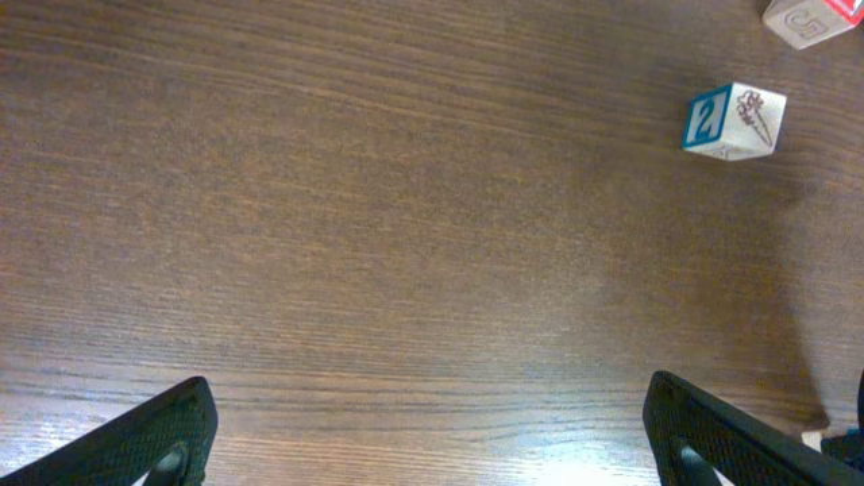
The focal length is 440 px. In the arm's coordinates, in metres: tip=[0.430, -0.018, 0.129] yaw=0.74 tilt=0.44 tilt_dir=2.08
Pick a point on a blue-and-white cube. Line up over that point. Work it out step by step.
Blue-and-white cube: pixel (736, 114)
Going straight down, the gripper lands at: (403, 300)
Gap right in the image: about 0.163 m
Gap up in the image: about 0.096 m
Image right, in the arm's axes = (cos(yaw), sin(yaw)) = (cos(0.74), sin(0.74)) = (0.738, 0.674)
Image up, in the arm's axes = (-sin(yaw), cos(yaw)) = (-0.674, 0.738)
Move = gap right * image right + gap up * image up = 0.163 * (0.738, 0.674) + 0.096 * (-0.674, 0.738) = (0.056, 0.181) m
Goal = tip + move = (0.430, -0.018) + (0.056, 0.181) = (0.486, 0.163) m
Distance to move = sqrt(0.056^2 + 0.181^2) = 0.189 m
Lined up to begin with (within 0.02 m)? 0.189 >= 0.02, so no
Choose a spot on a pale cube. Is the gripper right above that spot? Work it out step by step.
Pale cube: pixel (805, 20)
Going straight down, the gripper lands at: (403, 300)
Gap right in the image: about 0.212 m
Gap up in the image: about 0.150 m
Image right, in the arm's axes = (cos(yaw), sin(yaw)) = (cos(0.74), sin(0.74)) = (0.738, 0.674)
Image up, in the arm's axes = (-sin(yaw), cos(yaw)) = (-0.674, 0.738)
Move = gap right * image right + gap up * image up = 0.212 * (0.738, 0.674) + 0.150 * (-0.674, 0.738) = (0.055, 0.254) m
Goal = tip + move = (0.430, -0.018) + (0.055, 0.254) = (0.485, 0.236) m
Distance to move = sqrt(0.055^2 + 0.254^2) = 0.260 m
Lined up (within 0.02 m)? 0.260 >= 0.02, so no
